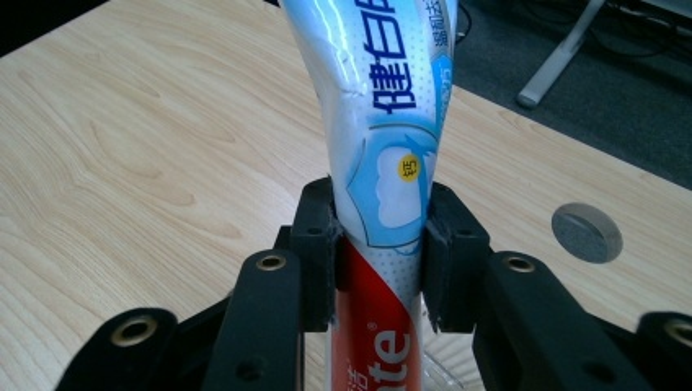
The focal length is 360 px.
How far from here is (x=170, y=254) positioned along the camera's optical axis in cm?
25.1

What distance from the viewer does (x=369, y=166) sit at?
8.1 centimetres

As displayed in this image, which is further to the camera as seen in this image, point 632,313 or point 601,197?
point 601,197

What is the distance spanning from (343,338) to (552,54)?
5.124 ft

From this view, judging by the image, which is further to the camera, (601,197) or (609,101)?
(609,101)

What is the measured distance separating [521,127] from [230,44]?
0.985 ft

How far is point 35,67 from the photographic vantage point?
35.4cm

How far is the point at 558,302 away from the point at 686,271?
276 millimetres

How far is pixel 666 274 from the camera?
0.245 meters

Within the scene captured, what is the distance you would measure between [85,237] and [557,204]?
0.356 metres

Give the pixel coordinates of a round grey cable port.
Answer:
[585, 232]

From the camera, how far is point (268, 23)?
393mm

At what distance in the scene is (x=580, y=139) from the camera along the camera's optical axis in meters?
1.152

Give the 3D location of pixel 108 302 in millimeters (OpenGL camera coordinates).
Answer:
(-157, -71, -233)

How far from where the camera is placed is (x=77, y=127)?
31.3cm

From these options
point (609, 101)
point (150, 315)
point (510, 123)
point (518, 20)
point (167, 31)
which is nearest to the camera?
point (150, 315)

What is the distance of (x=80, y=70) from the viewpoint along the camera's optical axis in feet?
1.156

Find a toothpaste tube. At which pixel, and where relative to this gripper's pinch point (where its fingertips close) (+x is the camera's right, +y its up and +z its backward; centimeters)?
[384, 162], offset (0.0, 1.4, 3.1)

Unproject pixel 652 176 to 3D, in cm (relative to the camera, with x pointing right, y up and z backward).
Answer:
(25.0, 1.5, -28.7)
